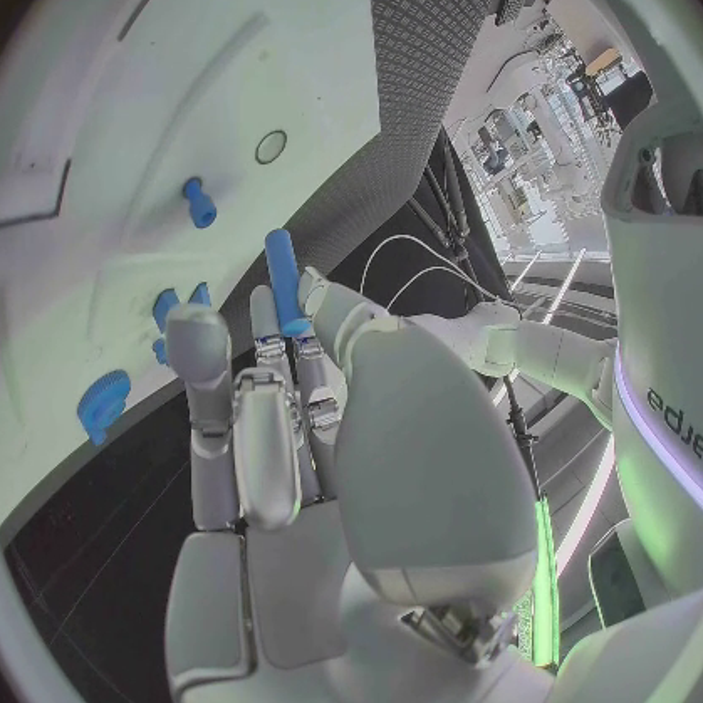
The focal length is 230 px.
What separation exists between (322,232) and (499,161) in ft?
11.68

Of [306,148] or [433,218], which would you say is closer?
[306,148]

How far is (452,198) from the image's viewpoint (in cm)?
55.9

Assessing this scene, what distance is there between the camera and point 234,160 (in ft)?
0.33

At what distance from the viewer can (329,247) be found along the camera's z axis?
429 mm

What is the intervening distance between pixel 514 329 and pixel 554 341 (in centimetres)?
8.4

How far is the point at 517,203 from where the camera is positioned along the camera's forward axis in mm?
2489

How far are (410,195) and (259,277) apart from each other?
42.0cm

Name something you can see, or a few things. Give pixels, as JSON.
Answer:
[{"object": "board", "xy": [103, 130]}, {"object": "blue peg", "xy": [286, 282]}]

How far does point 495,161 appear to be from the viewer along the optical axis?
7.845 ft

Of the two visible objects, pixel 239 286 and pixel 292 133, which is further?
pixel 239 286

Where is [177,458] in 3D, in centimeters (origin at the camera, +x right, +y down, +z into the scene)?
(-67.2, 31.9, 67.9)

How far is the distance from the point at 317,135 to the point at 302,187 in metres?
0.05

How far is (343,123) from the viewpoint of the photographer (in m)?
0.14

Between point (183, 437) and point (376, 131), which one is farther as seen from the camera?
point (183, 437)

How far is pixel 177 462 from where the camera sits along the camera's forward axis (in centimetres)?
67.3

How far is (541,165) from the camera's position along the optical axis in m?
1.88

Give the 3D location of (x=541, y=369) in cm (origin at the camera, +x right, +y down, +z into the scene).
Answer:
(35.3, 2.4, 33.0)
